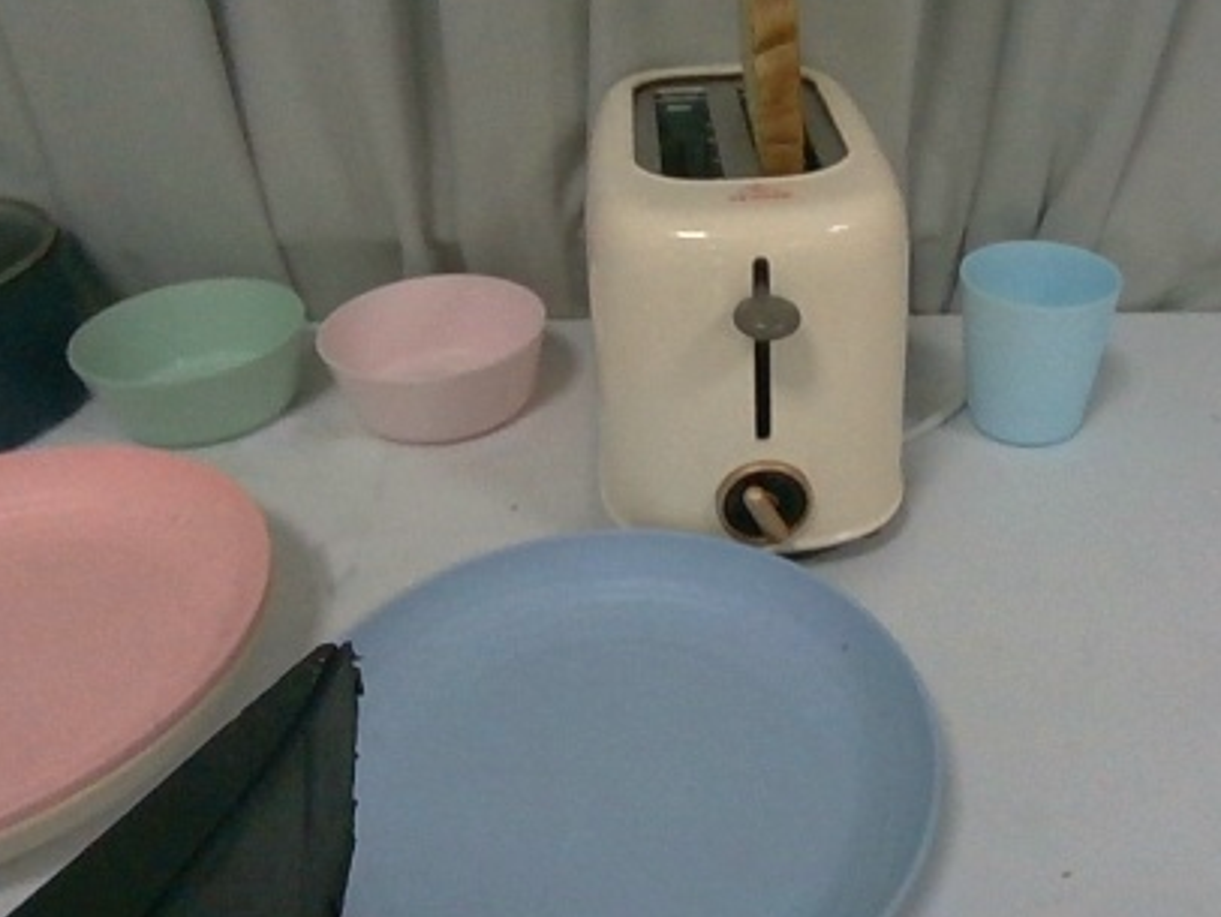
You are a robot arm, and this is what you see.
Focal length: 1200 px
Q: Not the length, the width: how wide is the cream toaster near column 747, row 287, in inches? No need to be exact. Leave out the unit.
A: 5
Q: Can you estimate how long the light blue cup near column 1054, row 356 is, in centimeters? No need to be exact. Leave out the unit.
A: 10
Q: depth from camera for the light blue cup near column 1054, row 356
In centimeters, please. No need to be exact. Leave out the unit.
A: 56
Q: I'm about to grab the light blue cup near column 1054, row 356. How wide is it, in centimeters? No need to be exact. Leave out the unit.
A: 6
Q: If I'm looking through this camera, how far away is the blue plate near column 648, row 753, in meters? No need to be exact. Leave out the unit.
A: 0.43
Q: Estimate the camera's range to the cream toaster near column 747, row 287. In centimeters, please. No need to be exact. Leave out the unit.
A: 44
